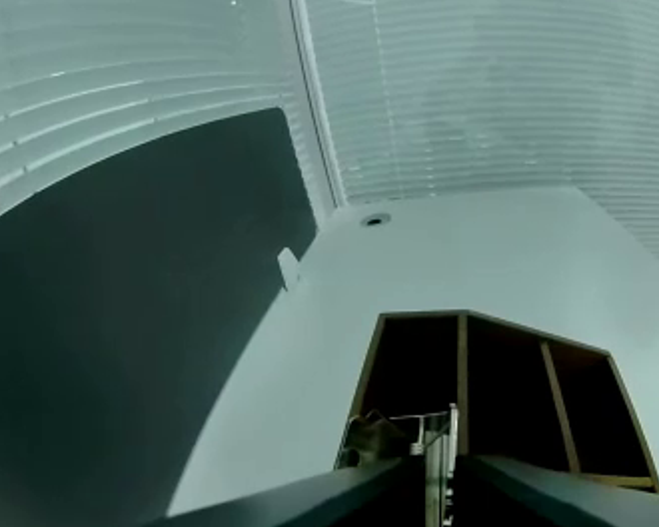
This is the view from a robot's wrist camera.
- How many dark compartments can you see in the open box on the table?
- Three compartments
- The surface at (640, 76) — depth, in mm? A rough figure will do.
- 407 mm
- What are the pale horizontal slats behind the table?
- Window blinds
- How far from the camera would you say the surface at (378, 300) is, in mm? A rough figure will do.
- 375 mm
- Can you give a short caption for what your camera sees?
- A gripper hovers near a divided box on a white table, with a big dark panel to the left and blinds behind.
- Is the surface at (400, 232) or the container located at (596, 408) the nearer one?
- the container located at (596, 408)
